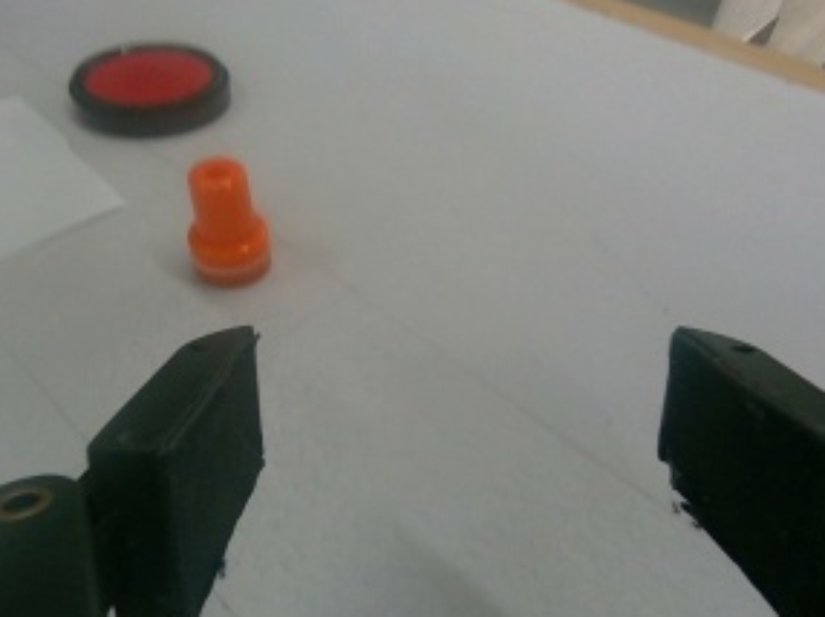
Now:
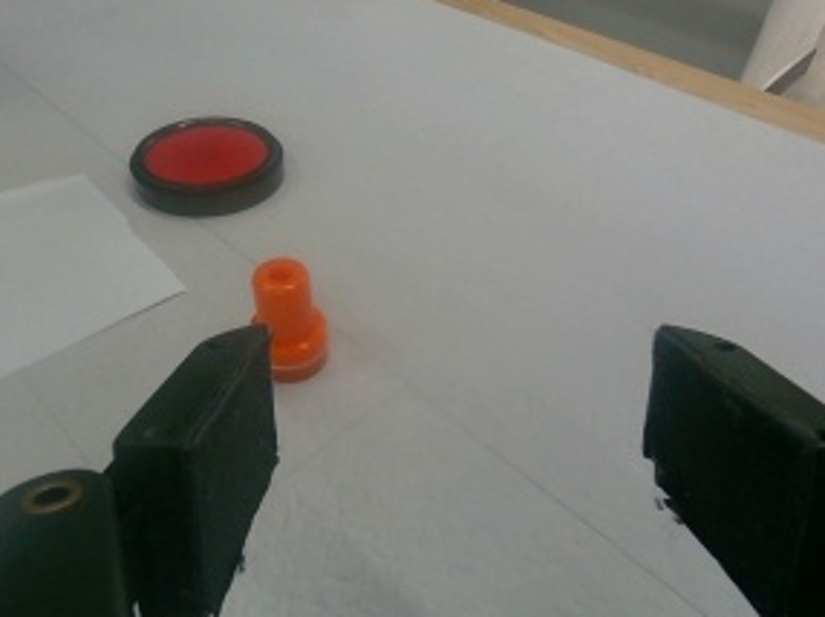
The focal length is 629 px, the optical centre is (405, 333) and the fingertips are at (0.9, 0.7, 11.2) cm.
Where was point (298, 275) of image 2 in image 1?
[235, 173]
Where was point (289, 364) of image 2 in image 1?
[230, 267]
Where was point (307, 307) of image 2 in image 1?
[246, 208]
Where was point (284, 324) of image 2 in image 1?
[221, 223]
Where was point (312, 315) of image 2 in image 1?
[253, 219]
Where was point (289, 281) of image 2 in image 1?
[225, 179]
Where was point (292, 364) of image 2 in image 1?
[233, 267]
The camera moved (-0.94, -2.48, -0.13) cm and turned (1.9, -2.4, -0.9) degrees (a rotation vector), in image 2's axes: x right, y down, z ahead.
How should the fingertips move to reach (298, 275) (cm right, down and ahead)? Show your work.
Same point in image 1: (235, 173)
Lens distortion: small
With the camera's turn undone = (235, 173) rotated by (-1.9, 2.4, 0.9) degrees = (266, 194)
Disparity in y = 194 - 275 = -81 px
Pixels from centre = 194 - 333 = -139 px
Depth = (focal length · move down - pixels from centre · move ahead) / disparity = (629 · (-2.48) - (-139) · (-0.13)) / (-81) = (-1559.92 - 18.07) / (-81) = -1577.99 / (-81) = 19.5 cm
Right of the camera = (x - centre x) · depth / focal length = (298 - 405) · 19.5 / 629 = -3.3 cm
Down from the camera = (y - centre y) · depth / focal length = (275 - 333) · 19.5 / 629 = -1.8 cm
From the fingertips = (right, down, depth) - fingertips = (-3.3, -1.8, 19.5) - (0.9, 0.7, 11.2) = (-4.2, -2.5, 8.3) cm
Between the fingers? no
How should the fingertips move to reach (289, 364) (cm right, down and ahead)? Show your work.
Same point in image 1: (230, 267)
Lens distortion: small
With the camera's turn undone = (230, 267) rotated by (-1.9, 2.4, 0.9) degrees = (259, 286)
Disparity in y = 286 - 364 = -78 px
Pixels from centre = 286 - 333 = -47 px
Depth = (focal length · move down - pixels from centre · move ahead) / disparity = (629 · (-2.48) - (-47) · (-0.13)) / (-78) = (-1559.92 - 6.11) / (-78) = -1566.03 / (-78) = 20.1 cm
Right of the camera = (x - centre x) · depth / focal length = (289 - 405) · 20.1 / 629 = -3.7 cm
Down from the camera = (y - centre y) · depth / focal length = (364 - 333) · 20.1 / 629 = 1.0 cm
From the fingertips = (right, down, depth) - fingertips = (-3.7, 1.0, 20.1) - (0.9, 0.7, 11.2) = (-4.6, 0.3, 8.9) cm
Between the fingers? no
